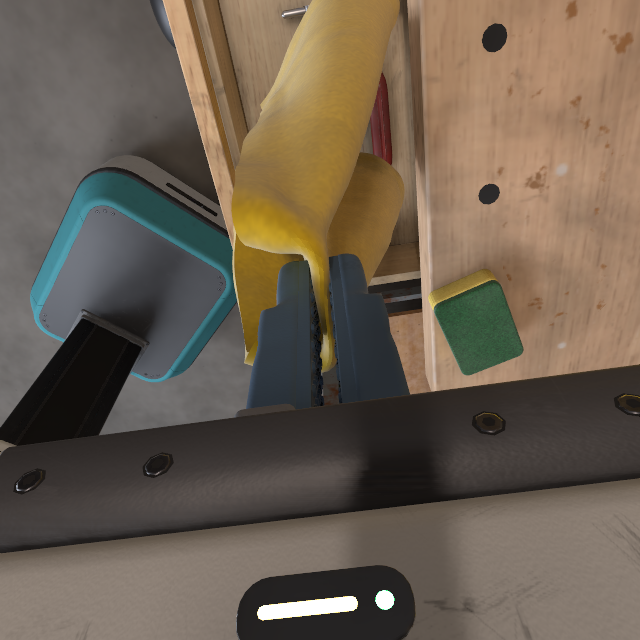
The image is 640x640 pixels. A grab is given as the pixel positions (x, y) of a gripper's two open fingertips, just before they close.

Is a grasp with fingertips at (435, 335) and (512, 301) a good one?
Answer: Yes

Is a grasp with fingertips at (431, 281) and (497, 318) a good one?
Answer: No

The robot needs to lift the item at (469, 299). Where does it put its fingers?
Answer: [[432, 335], [515, 301]]

